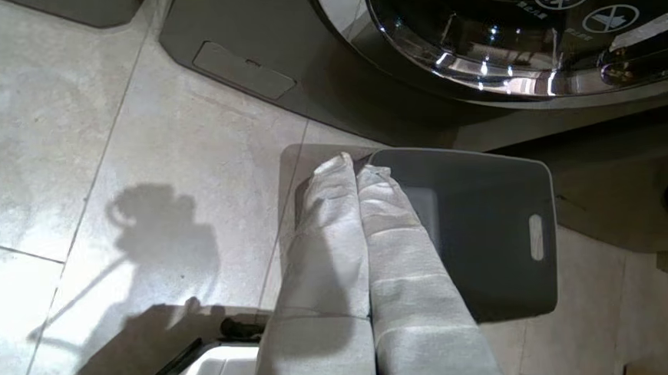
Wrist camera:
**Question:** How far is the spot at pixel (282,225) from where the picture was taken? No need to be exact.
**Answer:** Somewhere near 96 centimeters.

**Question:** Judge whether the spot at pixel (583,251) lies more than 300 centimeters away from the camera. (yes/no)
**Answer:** no

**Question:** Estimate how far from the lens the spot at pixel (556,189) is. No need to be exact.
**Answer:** Estimated at 107 centimeters.

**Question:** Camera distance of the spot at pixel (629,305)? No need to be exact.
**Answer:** Estimated at 140 centimeters.

